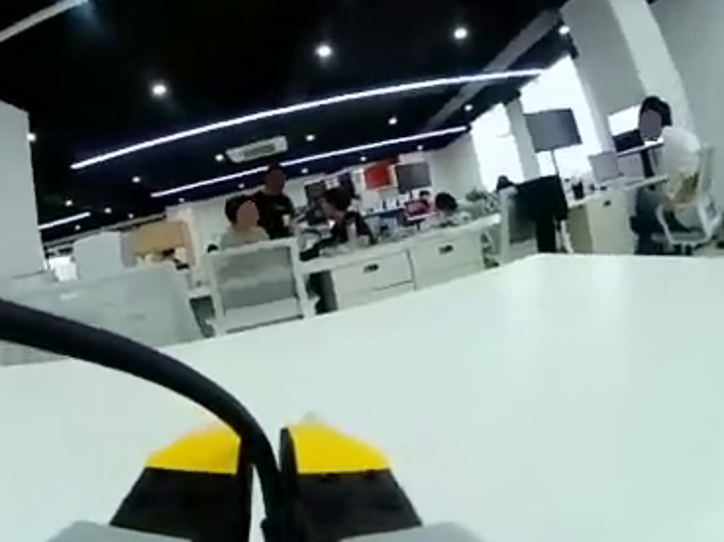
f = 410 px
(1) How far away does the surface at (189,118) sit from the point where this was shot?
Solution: Around 4.31 m.
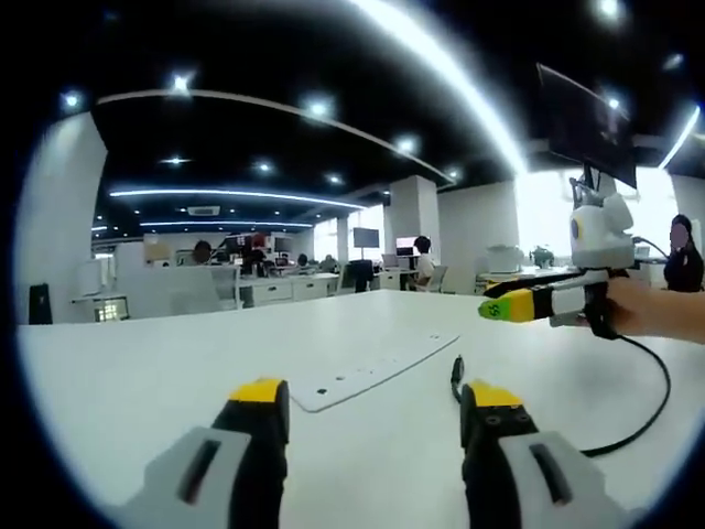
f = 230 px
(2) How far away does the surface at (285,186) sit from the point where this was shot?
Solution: Around 4.75 m.
